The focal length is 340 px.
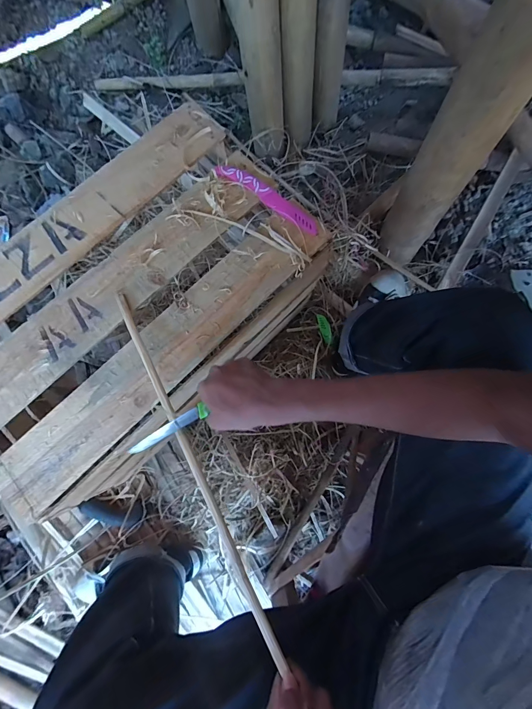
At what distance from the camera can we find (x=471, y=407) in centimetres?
33.2

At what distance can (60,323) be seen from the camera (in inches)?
19.36

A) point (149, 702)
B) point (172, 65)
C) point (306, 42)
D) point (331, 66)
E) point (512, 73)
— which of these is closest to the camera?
point (149, 702)

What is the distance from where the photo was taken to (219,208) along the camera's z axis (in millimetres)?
527

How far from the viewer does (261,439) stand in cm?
73.9

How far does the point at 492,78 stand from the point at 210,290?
44.7 centimetres

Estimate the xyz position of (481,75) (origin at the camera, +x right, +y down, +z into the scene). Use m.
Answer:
(0.271, -0.351, 0.429)

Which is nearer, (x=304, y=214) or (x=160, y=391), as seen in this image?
(x=160, y=391)

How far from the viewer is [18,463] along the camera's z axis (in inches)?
18.02

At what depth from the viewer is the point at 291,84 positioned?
794mm

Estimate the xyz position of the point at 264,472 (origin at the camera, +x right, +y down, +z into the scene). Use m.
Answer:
(-0.003, 0.255, 0.737)

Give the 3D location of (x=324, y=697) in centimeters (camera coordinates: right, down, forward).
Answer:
(5.5, 32.5, 32.4)

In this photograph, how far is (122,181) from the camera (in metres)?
0.536

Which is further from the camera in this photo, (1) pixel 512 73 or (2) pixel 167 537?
(2) pixel 167 537

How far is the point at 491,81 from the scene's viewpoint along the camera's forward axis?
42.5cm

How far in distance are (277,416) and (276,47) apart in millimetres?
754

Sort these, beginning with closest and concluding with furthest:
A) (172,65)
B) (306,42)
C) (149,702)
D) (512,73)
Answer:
(149,702) < (512,73) < (306,42) < (172,65)

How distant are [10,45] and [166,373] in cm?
132.1

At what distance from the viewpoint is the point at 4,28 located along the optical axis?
3.533 feet

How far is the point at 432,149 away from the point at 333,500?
728mm

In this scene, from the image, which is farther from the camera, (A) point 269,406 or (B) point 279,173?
(B) point 279,173

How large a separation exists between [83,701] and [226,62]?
142.5cm

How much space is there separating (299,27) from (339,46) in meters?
0.139
